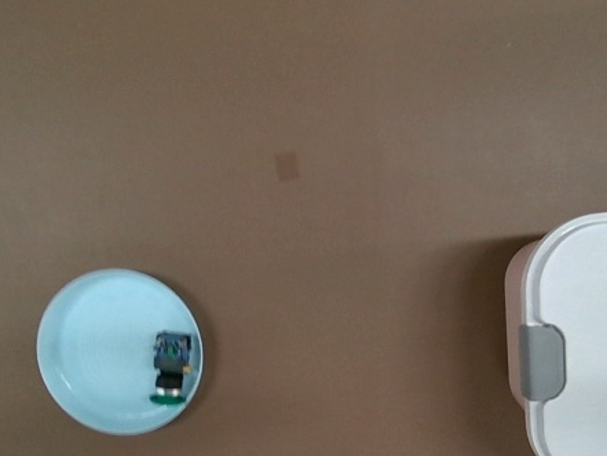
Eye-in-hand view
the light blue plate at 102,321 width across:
18.3 cm
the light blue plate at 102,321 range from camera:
60.2 cm
